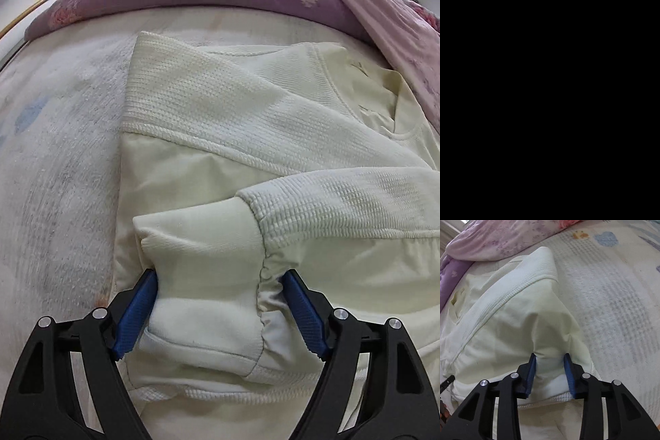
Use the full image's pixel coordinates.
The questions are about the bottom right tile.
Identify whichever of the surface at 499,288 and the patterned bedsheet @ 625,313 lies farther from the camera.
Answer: surface at 499,288
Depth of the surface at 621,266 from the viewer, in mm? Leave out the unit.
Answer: 122
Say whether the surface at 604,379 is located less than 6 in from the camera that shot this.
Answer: yes
